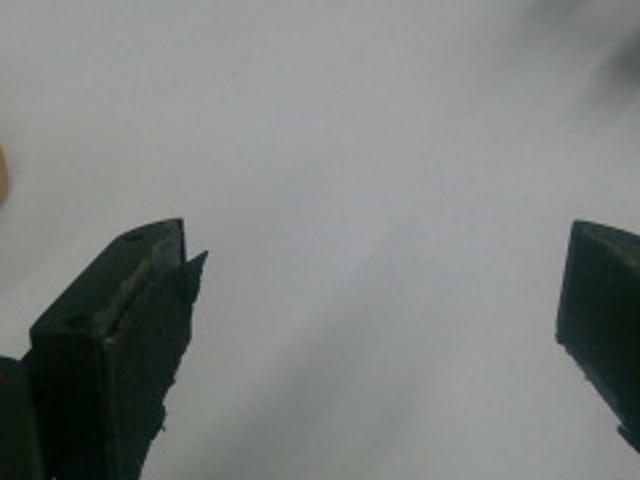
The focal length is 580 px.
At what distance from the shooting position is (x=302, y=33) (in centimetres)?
30.4

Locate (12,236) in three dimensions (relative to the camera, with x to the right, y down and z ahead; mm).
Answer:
(-115, -2, 217)

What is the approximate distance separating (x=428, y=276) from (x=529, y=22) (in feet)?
0.638

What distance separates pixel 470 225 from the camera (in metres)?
0.249

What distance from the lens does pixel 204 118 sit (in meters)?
0.261

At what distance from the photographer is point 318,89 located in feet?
0.925

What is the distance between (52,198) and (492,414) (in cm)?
18.5

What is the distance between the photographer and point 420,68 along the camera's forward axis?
11.83 inches

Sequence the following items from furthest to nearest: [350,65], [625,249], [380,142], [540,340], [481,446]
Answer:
[350,65], [380,142], [540,340], [481,446], [625,249]

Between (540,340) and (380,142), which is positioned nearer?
(540,340)

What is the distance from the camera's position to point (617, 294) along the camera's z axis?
3.32 inches

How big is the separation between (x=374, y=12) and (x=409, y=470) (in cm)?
24.3

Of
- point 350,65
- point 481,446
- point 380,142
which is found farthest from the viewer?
point 350,65

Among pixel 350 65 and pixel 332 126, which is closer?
pixel 332 126

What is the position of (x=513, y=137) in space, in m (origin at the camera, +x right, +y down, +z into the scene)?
(0.095, -0.051, 0.282)

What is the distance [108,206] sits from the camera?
9.05 inches

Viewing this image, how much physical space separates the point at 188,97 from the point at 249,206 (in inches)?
2.68

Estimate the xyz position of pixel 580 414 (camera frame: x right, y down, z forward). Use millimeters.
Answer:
(94, 63, 209)

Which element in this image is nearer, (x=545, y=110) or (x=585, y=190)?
(x=585, y=190)

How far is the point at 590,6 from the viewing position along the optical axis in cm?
35.5

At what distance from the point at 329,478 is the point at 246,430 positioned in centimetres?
3.0

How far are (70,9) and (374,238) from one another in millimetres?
196

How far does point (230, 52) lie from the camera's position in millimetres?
288
